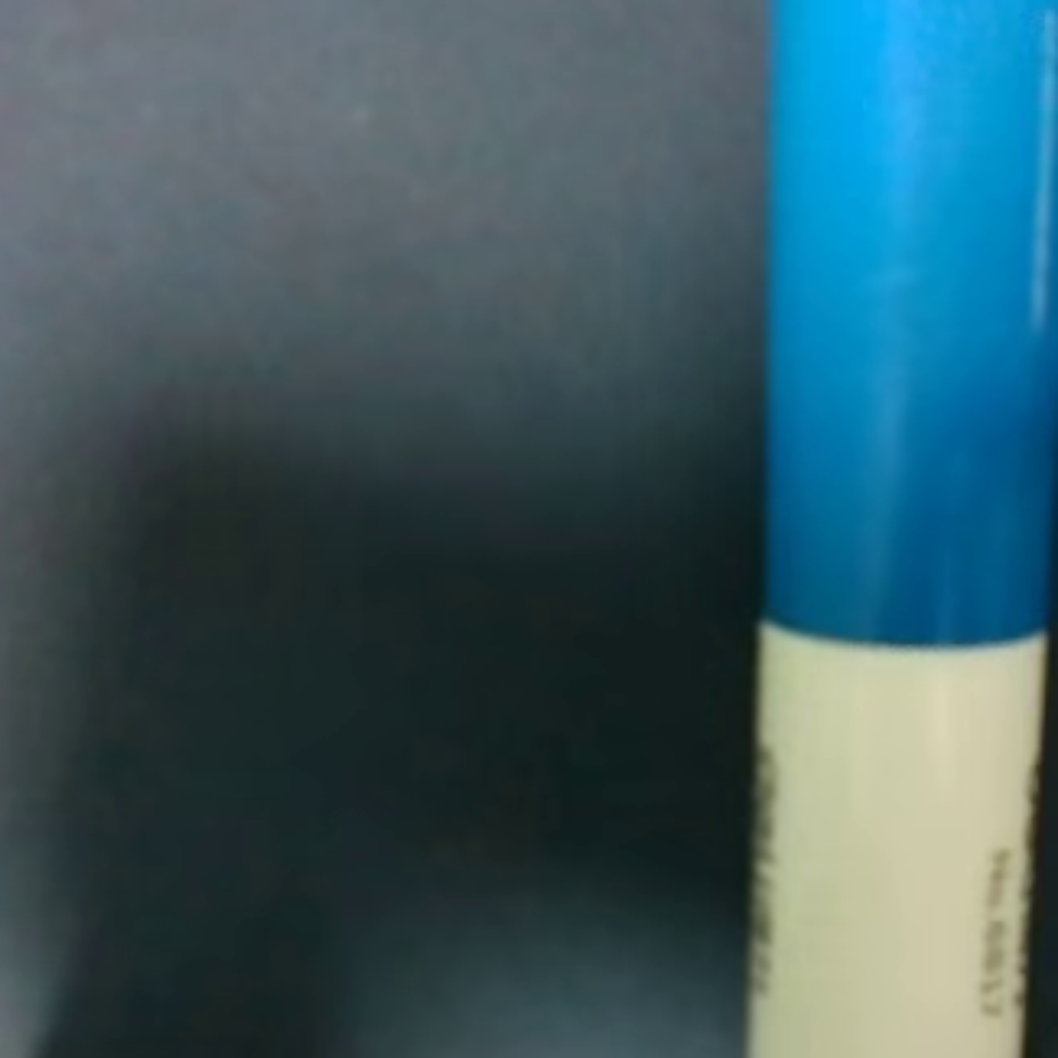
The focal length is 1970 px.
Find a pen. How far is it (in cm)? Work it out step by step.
Position in the image: (896, 802)
Edges: (757, 760), (1040, 768)
Size in the image = √((1040 − 757)² + (768 − 760)²) = 283 px
True size ≈ 1.6 cm
Depth = focal length × true size / size in the image = 1970 × 1.6 / 283 = 11.1 cm
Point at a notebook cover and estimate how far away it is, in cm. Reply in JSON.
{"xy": [258, 375], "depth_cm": 11.6}
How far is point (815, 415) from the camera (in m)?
0.101
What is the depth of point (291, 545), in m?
0.118
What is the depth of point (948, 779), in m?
0.105
